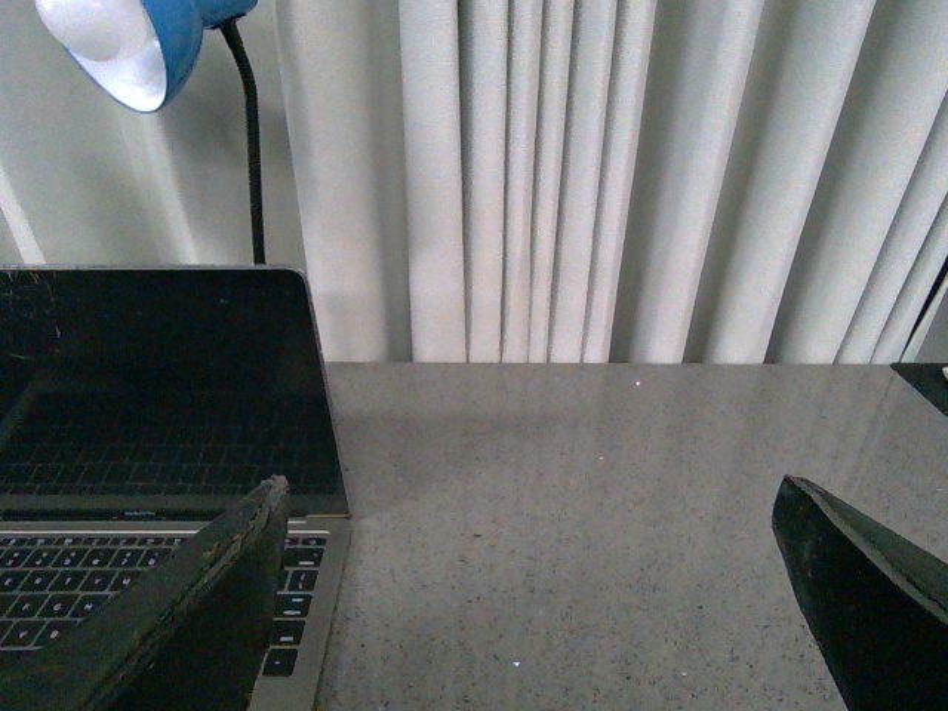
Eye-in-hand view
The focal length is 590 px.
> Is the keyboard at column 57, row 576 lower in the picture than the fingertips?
Yes.
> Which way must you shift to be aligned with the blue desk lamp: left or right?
Left.
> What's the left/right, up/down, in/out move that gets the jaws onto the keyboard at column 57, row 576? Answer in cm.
28.5 cm to the left, then 24.6 cm down, then 18.6 cm forward.
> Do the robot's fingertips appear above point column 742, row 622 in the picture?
Yes.
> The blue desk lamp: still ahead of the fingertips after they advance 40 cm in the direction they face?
No.
